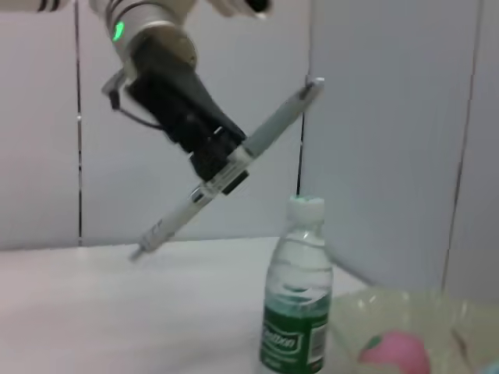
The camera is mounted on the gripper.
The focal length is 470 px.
Quick one: is the bottle cap located at (306,210) under 5 cm wide? Return a boolean.
True
What is the distance between the camera and the bottle cap located at (306,210)?
~39.8 cm
